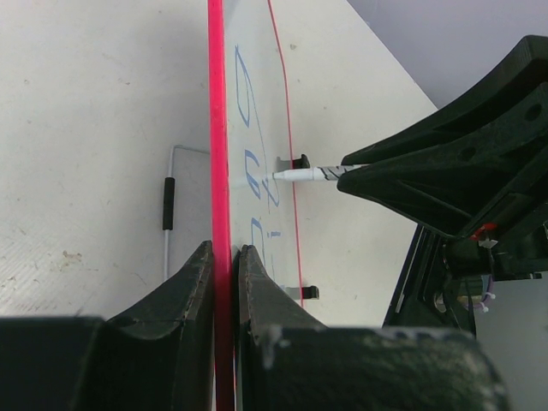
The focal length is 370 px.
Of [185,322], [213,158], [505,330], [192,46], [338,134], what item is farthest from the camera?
[505,330]

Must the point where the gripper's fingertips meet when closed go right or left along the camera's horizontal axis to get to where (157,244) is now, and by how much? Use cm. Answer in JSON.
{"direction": "left", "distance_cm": 9.5}

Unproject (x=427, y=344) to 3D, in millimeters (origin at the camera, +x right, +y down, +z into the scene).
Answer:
(13, 12, 33)

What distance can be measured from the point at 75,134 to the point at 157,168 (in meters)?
0.081

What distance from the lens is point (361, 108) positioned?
579 mm

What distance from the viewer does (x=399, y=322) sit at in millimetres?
510

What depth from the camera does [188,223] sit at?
1.222 ft

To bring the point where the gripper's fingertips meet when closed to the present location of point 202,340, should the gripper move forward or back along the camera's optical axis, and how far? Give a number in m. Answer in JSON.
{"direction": "back", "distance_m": 0.065}

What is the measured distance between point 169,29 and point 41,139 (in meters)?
0.198

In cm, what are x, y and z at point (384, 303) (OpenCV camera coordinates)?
(14.6, 13.1, 50.5)

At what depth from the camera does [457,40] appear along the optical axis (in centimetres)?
65.6

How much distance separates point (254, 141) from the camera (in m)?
0.197

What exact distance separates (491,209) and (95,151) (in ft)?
1.039

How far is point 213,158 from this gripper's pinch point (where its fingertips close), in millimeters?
39

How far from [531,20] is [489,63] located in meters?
0.082

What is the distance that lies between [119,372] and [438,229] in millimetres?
234

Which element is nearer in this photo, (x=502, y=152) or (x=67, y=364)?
(x=67, y=364)

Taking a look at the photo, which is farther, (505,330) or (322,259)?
(505,330)

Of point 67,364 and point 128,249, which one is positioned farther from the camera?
point 128,249

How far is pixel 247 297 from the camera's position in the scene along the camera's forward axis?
89 millimetres

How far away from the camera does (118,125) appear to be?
0.355 meters

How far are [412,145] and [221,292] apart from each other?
0.540ft

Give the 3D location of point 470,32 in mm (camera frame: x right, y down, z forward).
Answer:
(323, -285, 640)

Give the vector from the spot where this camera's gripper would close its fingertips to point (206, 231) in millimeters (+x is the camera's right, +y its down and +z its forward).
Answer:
(-52, 8, 234)

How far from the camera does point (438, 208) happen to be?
23.5cm

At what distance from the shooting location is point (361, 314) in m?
0.478

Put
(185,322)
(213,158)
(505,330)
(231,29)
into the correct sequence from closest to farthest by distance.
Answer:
(185,322) → (213,158) → (231,29) → (505,330)
